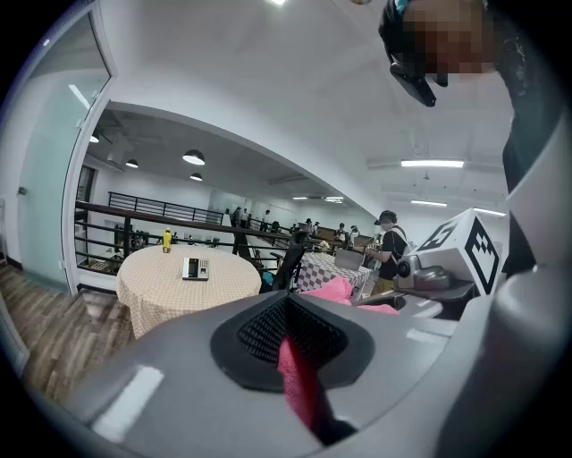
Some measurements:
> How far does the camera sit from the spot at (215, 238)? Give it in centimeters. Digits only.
860.5
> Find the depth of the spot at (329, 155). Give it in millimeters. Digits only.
3311
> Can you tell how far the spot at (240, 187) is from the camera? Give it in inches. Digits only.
338.9
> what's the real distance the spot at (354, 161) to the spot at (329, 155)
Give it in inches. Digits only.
62.6
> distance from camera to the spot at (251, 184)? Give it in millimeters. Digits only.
8996
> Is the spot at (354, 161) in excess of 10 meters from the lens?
No
